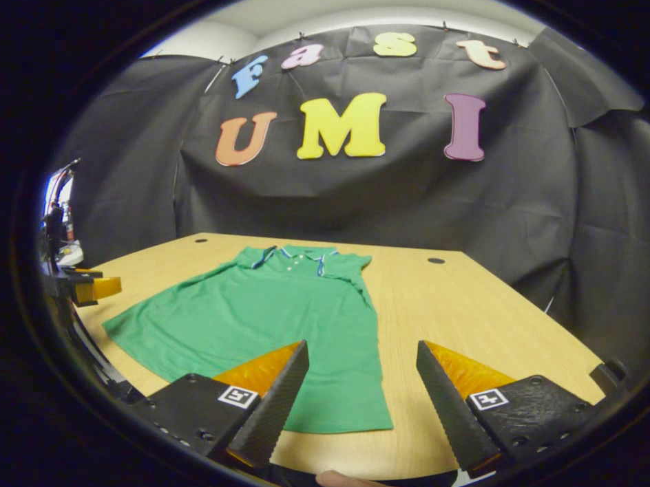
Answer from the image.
The depth of the green short-sleeved polo shirt seen at <274, 319> is 31.0 cm.
Pixel <426, 421> appears at a camera distance of 11.9 cm.
How much farther pixel <407, 235> is than pixel <271, 410> from the camera: 69.6 cm.
Pixel <180, 303> sits 32.7 cm from the camera.
The distance from the camera to pixel <523, 125> is 48.8 cm.
The segment joining the green short-sleeved polo shirt seen at <274, 319> and pixel <407, 235> has a length of 60.4 cm.
